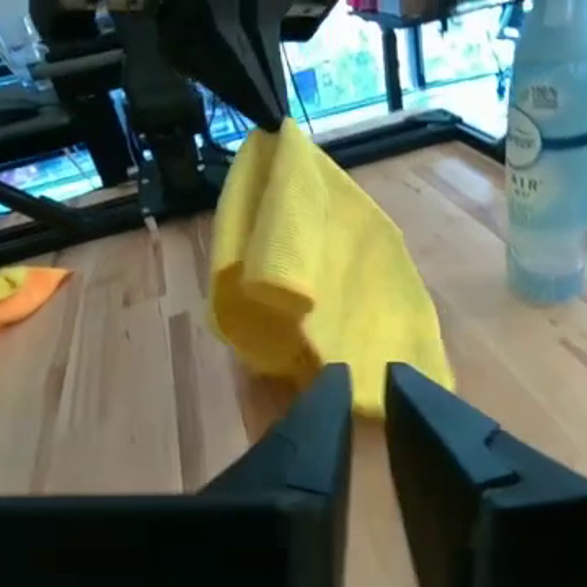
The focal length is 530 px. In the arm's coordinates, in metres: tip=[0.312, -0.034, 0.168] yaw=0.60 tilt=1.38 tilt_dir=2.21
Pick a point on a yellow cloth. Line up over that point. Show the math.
Yellow cloth: pixel (286, 258)
Going straight down, the gripper lands: below the image
Error right in the image ≈ -0.034 m
Error up in the image ≈ 0.129 m
Image right, in the arm's axes = (cos(yaw), sin(yaw)) = (cos(0.60), sin(0.60)) = (0.825, 0.565)
Image up, in the arm's axes = (-sin(yaw), cos(yaw)) = (-0.565, 0.825)
Move = error right × image right + error up × image up = -0.034 × (0.825, 0.565) + 0.129 × (-0.565, 0.825) = (-0.101, 0.087) m
New position = tip + move = (0.312, -0.034) + (-0.101, 0.087) = (0.211, 0.053) m
Length of the move = √((-0.101)² + 0.087²) = 0.133 m
Lined up before moving (within 0.02 m)? 0.133 ≥ 0.02, so no
